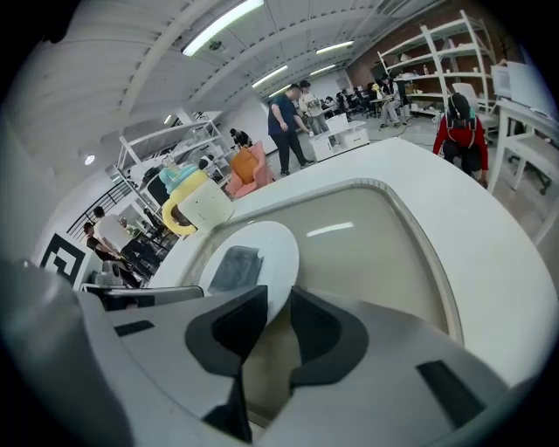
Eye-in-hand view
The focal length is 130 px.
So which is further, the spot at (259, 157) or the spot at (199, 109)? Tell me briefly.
The more distant is the spot at (199, 109).

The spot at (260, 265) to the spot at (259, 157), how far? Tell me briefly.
I get 1.917 m.

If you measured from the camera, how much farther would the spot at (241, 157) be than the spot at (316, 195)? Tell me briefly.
1.638 m.

